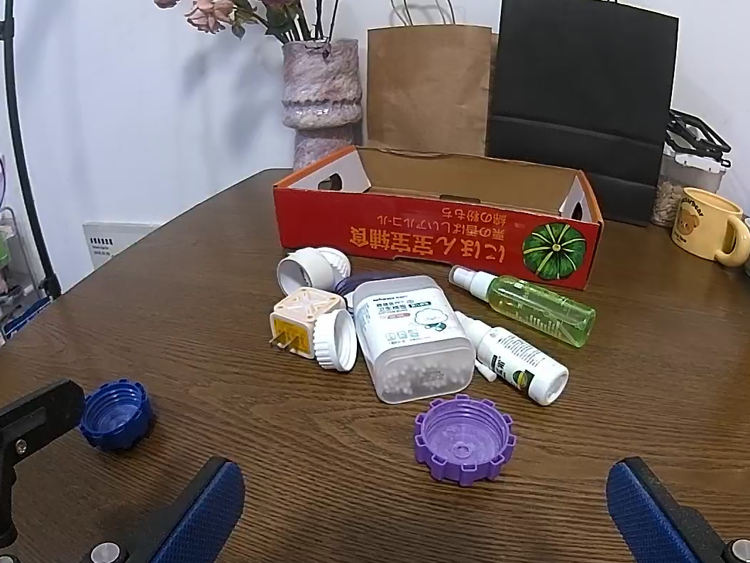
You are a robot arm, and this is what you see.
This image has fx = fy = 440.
From the camera's view, which side of the yellow mug faces away from the purple ridged cap located at (462, 438), left or right, so a sideways reach there won't hit the purple ridged cap located at (462, 438)?
right

To bring the yellow mug to the middle of the view, should the viewport pan left or right?
right

If a fog effect that thickens with distance were added to this image, which of the purple ridged cap located at (462, 438) or the yellow mug would stay more clearly visible?
the purple ridged cap

Cropping away the lower part of the picture bit by bit, which of the purple ridged cap located at (462, 438) or the yellow mug is the last to remain?
the yellow mug

